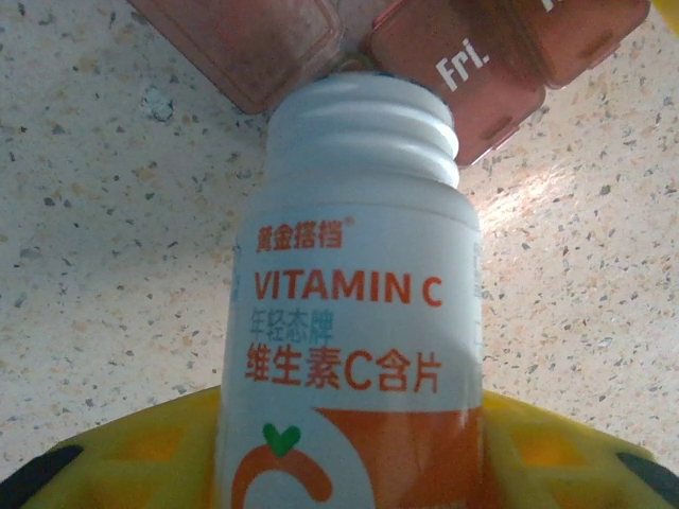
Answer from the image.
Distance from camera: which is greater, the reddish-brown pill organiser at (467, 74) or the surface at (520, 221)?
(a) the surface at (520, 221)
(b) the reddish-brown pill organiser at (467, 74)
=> a
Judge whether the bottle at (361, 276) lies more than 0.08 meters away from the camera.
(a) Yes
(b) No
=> b
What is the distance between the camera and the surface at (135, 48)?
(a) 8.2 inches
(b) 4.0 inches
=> b
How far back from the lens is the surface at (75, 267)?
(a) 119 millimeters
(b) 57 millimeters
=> a
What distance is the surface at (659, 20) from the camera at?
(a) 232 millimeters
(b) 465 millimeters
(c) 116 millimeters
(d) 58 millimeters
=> c
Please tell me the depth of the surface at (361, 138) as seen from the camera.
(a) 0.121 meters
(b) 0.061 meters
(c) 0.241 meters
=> b
